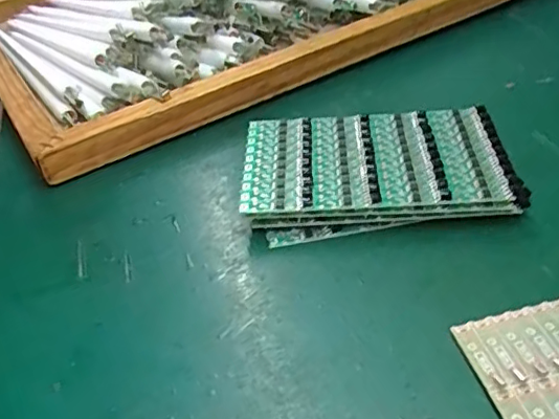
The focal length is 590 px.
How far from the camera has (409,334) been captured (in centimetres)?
23.7

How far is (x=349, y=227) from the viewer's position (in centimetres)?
28.6

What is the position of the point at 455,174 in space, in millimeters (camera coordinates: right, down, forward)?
(86, -17, 288)

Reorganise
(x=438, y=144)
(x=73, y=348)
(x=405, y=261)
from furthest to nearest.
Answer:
(x=438, y=144) > (x=405, y=261) > (x=73, y=348)

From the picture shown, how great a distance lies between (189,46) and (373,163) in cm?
17.8

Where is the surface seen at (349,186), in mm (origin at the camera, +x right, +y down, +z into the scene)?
(34, -11, 288)

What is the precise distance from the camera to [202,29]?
401 mm

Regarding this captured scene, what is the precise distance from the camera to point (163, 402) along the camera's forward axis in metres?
0.223

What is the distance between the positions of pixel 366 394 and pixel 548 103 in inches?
9.35

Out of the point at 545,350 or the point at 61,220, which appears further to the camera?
the point at 61,220

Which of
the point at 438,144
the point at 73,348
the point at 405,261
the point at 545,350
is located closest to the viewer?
the point at 545,350

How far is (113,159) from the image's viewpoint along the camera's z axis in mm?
353

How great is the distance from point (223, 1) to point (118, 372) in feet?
0.926

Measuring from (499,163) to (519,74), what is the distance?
0.133 meters

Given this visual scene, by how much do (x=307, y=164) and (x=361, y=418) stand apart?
0.136 m

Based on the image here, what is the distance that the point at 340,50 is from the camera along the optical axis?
404mm

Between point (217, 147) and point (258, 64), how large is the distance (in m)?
0.066

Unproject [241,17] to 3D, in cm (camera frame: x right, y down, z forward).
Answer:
(-2.8, -14.1, 43.5)

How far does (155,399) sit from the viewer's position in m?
0.224

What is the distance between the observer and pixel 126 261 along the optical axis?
0.932ft

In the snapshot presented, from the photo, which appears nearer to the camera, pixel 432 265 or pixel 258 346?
pixel 258 346

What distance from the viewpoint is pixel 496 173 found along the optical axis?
0.284 metres
